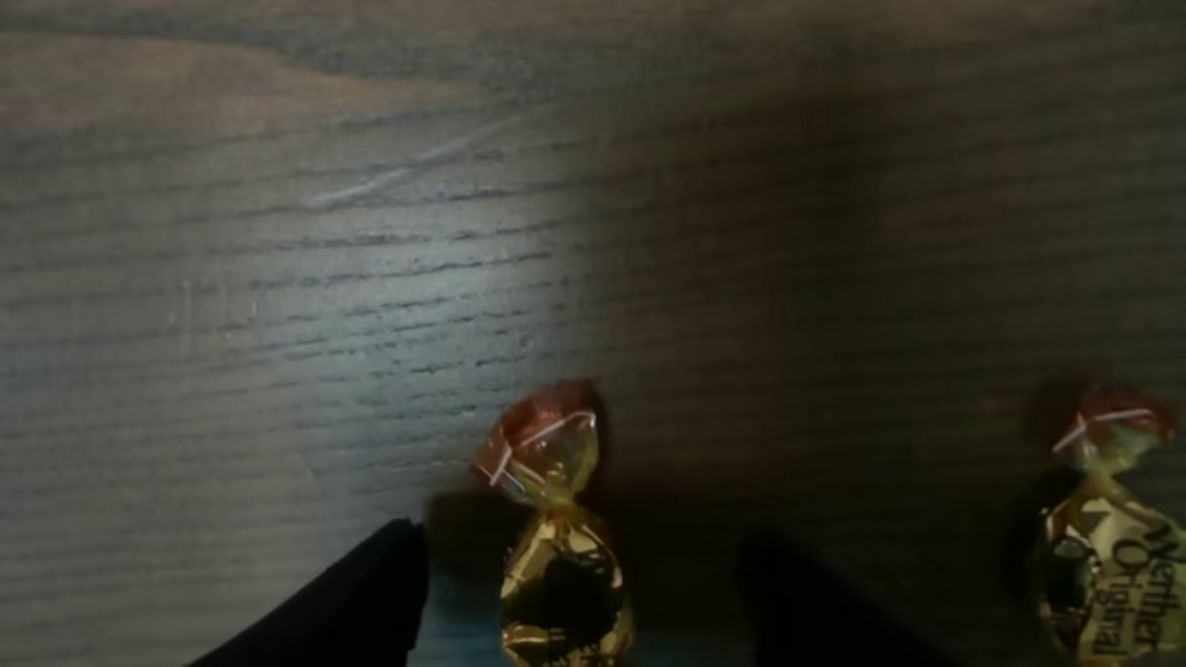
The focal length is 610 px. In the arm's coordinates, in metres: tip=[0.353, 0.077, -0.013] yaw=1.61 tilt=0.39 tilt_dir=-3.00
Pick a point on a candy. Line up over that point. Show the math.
Candy: at (555, 554)
Spot straight below the gripper: (591, 525)
Gap right in the picture ~ -0.005 m
Gap up in the picture ~ 0.001 m
Picture right, in the arm's axes = (cos(yaw), sin(yaw)) = (cos(1.61), sin(1.61)) = (-0.039, 0.999)
Picture up, in the arm's axes = (-sin(yaw), cos(yaw)) = (-0.999, -0.039)
Move = gap right * picture right + gap up * picture up = -0.005 * (-0.039, 0.999) + 0.001 * (-0.999, -0.039) = (-0.001, -0.005) m
Goal = tip + move = (0.353, 0.077) + (-0.001, -0.005) = (0.352, 0.072) m
Length of the move = sqrt((-0.001)**2 + (-0.005)**2) = 0.005 m
Already lined up (within 0.02 m)? 0.005 < 0.02, so yes
